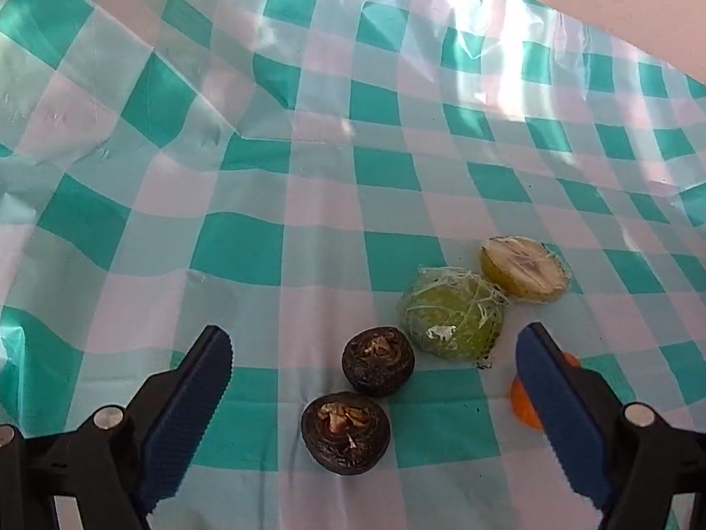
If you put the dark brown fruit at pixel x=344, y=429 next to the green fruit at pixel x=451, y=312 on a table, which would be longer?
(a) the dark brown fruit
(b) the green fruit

(b)

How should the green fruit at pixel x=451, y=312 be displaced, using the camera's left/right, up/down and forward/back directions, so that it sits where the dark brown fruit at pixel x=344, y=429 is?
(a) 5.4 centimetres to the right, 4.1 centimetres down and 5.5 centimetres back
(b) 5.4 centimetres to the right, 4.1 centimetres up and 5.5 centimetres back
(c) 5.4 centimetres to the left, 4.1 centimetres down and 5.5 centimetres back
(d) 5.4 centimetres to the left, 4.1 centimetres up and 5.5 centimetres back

(c)

